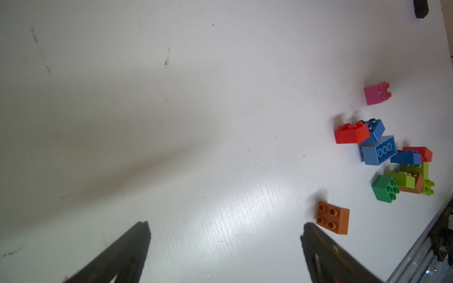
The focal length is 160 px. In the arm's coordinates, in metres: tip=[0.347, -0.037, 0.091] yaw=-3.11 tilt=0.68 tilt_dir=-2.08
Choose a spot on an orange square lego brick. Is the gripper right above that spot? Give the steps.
Orange square lego brick: pixel (332, 218)
Going straight down, the gripper lands at: (197, 199)
Gap right in the picture ~ 0.188 m
Gap up in the picture ~ -0.040 m
Picture right, in the arm's axes = (cos(yaw), sin(yaw)) = (cos(-3.11), sin(-3.11)) = (-1.000, -0.032)
Picture up, in the arm's axes = (-sin(yaw), cos(yaw)) = (0.032, -1.000)
Move = gap right * picture right + gap up * picture up = 0.188 * (-1.000, -0.032) + (-0.040) * (0.032, -1.000) = (-0.189, 0.034) m
New position = tip + move = (0.347, -0.037) + (-0.189, 0.034) = (0.158, -0.003) m
Length of the move = sqrt((-0.189)**2 + 0.034**2) = 0.192 m
Lined up (within 0.02 m)? 0.192 >= 0.02, so no
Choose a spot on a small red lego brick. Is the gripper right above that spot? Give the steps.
Small red lego brick: pixel (350, 134)
Going straight down, the gripper lands at: (197, 199)
Gap right in the picture ~ 0.222 m
Gap up in the picture ~ 0.072 m
Picture right, in the arm's axes = (cos(yaw), sin(yaw)) = (cos(-3.11), sin(-3.11)) = (-1.000, -0.032)
Picture up, in the arm's axes = (-sin(yaw), cos(yaw)) = (0.032, -1.000)
Move = gap right * picture right + gap up * picture up = 0.222 * (-1.000, -0.032) + 0.072 * (0.032, -1.000) = (-0.220, -0.079) m
New position = tip + move = (0.347, -0.037) + (-0.220, -0.079) = (0.127, -0.116) m
Length of the move = sqrt((-0.220)**2 + (-0.079)**2) = 0.234 m
Lined up (within 0.02 m)? 0.234 >= 0.02, so no
